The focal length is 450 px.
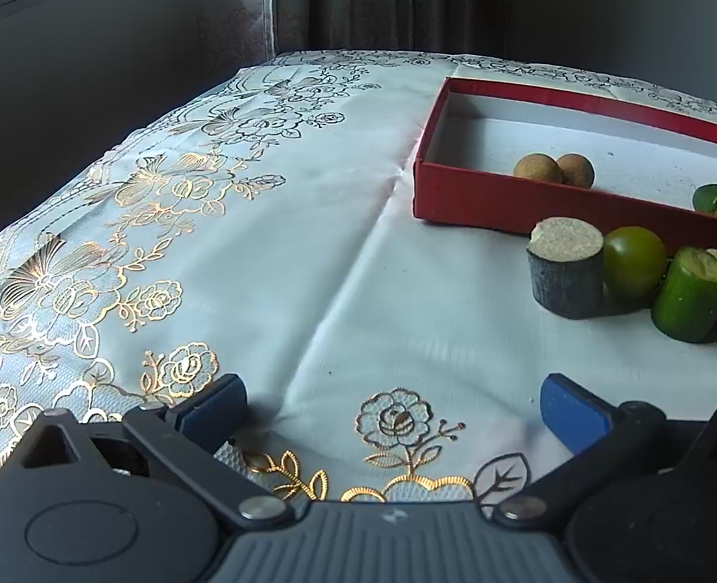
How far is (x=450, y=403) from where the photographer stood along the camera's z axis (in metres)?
0.149

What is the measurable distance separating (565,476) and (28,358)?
0.707 feet

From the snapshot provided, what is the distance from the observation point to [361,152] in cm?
31.0

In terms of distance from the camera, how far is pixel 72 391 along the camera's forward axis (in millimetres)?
153

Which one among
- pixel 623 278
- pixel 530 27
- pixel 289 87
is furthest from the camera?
pixel 530 27

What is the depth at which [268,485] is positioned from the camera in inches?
5.08

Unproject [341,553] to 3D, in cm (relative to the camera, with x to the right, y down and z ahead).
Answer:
(-0.3, 3.6, 5.3)

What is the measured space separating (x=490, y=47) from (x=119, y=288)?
4.252 feet

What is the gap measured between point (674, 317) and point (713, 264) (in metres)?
0.032

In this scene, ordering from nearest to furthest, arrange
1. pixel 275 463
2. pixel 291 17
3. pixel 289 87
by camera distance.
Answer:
pixel 275 463 < pixel 289 87 < pixel 291 17

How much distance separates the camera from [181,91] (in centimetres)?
71.9

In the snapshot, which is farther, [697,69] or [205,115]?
[697,69]

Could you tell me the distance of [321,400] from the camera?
15.4 centimetres

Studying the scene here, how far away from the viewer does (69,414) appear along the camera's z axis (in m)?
0.088

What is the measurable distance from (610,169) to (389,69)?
0.315 metres

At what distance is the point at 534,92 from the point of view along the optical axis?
0.333m

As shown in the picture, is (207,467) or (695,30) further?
(695,30)

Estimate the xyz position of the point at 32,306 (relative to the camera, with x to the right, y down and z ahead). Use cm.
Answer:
(-18.0, 1.0, 19.7)

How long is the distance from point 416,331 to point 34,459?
5.63 inches

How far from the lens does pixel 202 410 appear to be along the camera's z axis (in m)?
0.113

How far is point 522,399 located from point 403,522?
102 millimetres

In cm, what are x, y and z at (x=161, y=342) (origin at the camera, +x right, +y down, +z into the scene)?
(-8.4, 2.2, 17.8)

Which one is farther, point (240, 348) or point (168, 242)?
point (168, 242)
